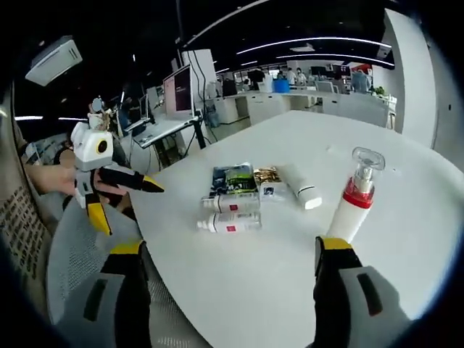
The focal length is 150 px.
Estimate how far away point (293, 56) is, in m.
3.948
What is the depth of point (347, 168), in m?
0.341
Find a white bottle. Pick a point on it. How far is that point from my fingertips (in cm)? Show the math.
Where the fingertips would meet: pixel (243, 235), depth ~ 12.8 cm
White bottle: pixel (226, 222), depth ~ 25.3 cm
Ahead = object depth - fingertip depth = 25.3 - 12.8 = 12.5 cm
Right of the fingertips ~ -1.9 cm
Down from the fingertips ~ 3.0 cm
Straight-line distance = sqrt(ahead**2 + right**2 + down**2) = sqrt(12.5**2 + (-1.9)**2 + 3.0**2) = 13.0 cm
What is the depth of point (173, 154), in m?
2.316
